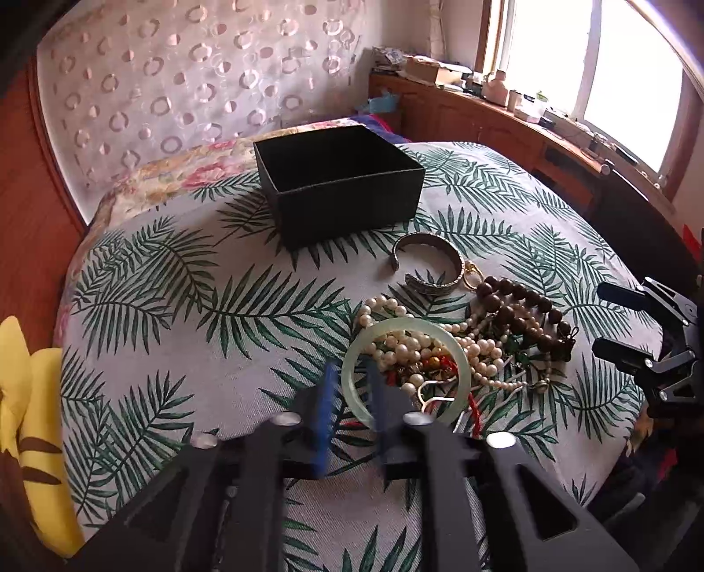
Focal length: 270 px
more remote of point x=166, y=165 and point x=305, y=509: Point x=166, y=165
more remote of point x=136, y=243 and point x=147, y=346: Point x=136, y=243
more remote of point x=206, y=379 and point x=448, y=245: Point x=448, y=245
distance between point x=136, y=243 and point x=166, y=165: 111 cm
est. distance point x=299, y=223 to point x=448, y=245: 13 cm
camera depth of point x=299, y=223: 20 cm
